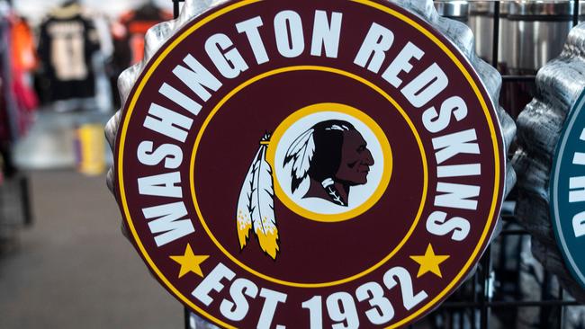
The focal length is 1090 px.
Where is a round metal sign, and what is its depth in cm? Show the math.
Location: (571, 191)
Edges: (573, 277), (582, 93)
Size in the image = sqrt((582 - 573)^2 + (277 - 93)^2) = 184 px
True size ≈ 18.0 cm
Depth = focal length * true size / size in the image = 1090 * 18.0 / 184 = 106.6 cm
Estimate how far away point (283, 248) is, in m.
1.046
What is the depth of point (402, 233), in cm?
103.6
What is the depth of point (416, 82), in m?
0.997
